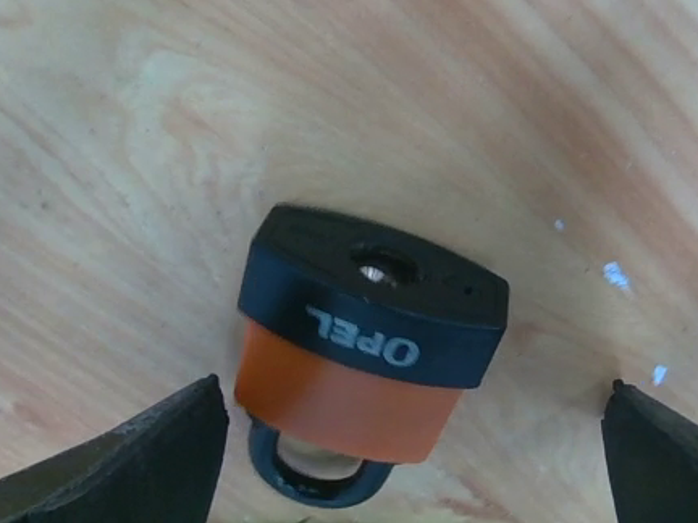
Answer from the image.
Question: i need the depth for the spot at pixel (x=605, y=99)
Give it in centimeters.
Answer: Estimated at 11.6 cm.

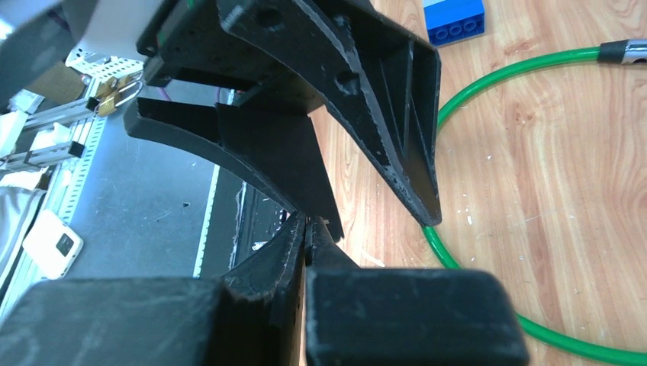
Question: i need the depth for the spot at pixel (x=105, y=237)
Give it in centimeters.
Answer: Estimated at 54.9 cm.

